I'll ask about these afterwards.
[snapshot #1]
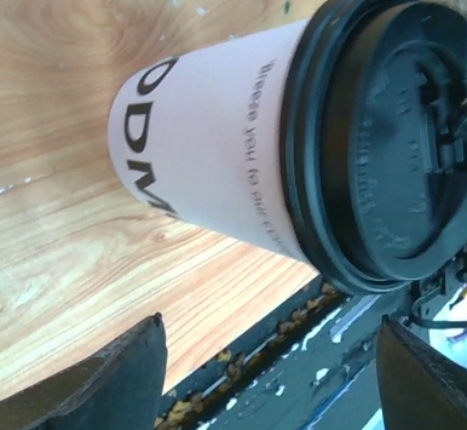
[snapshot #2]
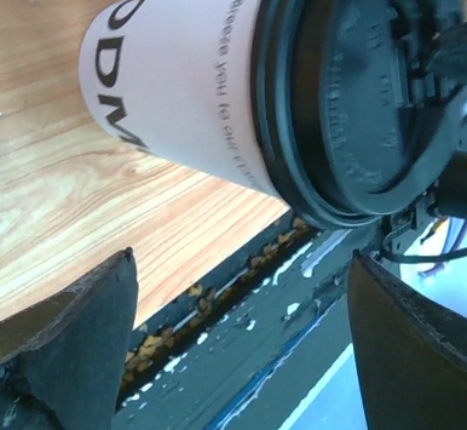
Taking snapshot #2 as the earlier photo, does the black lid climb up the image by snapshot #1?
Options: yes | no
no
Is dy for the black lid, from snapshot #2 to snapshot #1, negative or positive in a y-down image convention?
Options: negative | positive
positive
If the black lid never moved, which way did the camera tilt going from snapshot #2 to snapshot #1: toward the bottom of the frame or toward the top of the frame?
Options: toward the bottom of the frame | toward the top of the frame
toward the top of the frame
